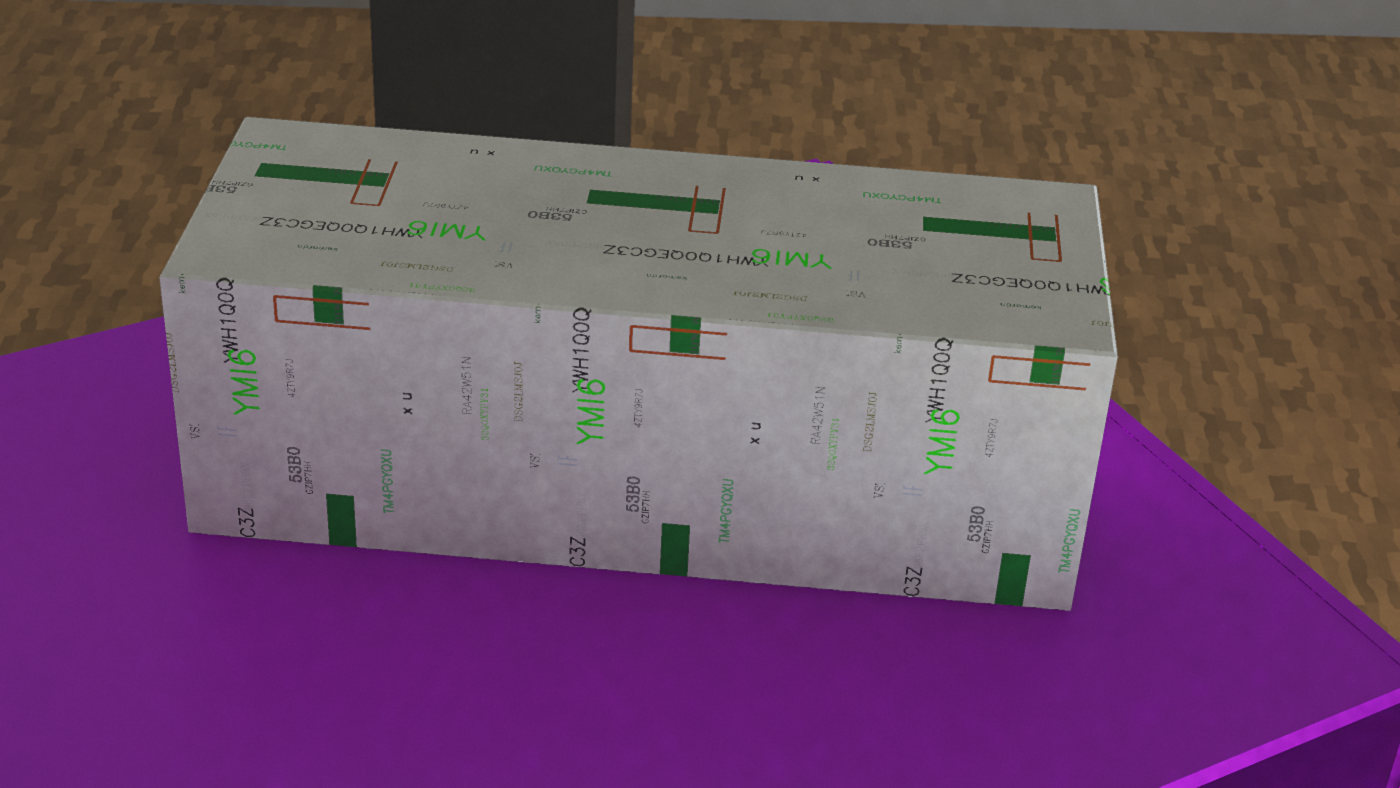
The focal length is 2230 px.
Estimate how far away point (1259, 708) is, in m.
0.496
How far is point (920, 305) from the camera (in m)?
0.490
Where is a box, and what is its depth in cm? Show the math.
Pixel: (643, 361)
Endpoints: (165, 321), (1108, 400)
Apparent span = √((1108 − 165)² + (400 − 321)²) = 946 px
Physical span ≈ 20.8 cm
Depth = focal length × physical span / apparent span = 2230 × 20.8 / 946 = 49.0 cm
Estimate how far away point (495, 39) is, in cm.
210.9
